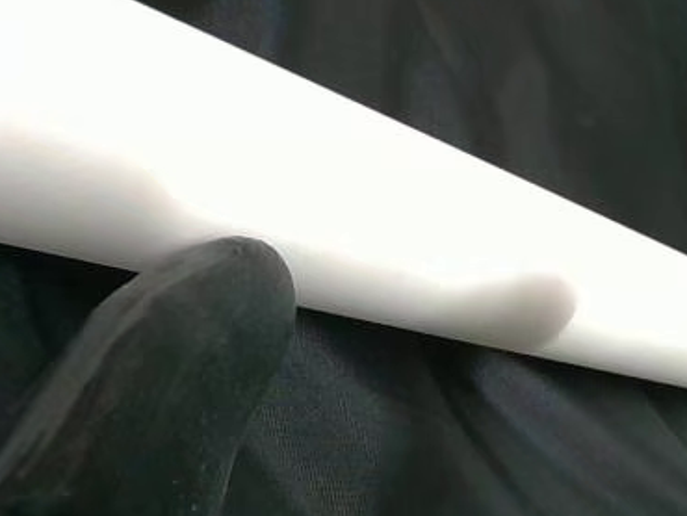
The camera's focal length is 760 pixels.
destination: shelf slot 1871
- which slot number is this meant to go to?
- slot 1871
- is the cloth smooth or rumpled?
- it's rumpled, with soft folds running through it.
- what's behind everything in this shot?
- dark, wrinkled fabric
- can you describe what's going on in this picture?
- a smooth, bright white object runs across the view, narrowing toward the right, with dark creased cloth behind it. a dark rounded gripper finger comes in from the lower left and overlaps its lower edge.
- Need to know the nearer one: the surface at (507, 39) or the surface at (69, 379).
- the surface at (69, 379)
- I want the one farther from the camera, the surface at (652, 117) or the point at (125, 175).
- the surface at (652, 117)
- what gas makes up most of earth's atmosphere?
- nitrogen
- Which one is farther, camera-wise: the surface at (110, 195) or the surface at (309, 472)?
- the surface at (309, 472)
